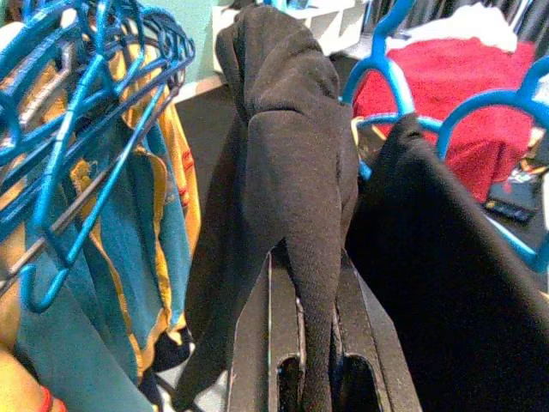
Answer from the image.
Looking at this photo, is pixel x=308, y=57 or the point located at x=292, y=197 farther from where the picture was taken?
Pixel x=308, y=57
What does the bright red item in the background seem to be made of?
Soft fabric
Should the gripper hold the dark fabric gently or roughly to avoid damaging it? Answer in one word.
Gently
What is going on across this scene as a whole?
A dark piece of fabric is at the gripper in the middle of the view, with more dark cloth beside it. Blue hangers and teal and yellow fabric are on the left, and more blue hangers are on the right. A bright red cloth lies in the background.
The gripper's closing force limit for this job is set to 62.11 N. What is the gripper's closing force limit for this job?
62.11 N
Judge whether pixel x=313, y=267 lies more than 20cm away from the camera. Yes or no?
No
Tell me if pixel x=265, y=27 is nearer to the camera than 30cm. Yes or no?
Yes
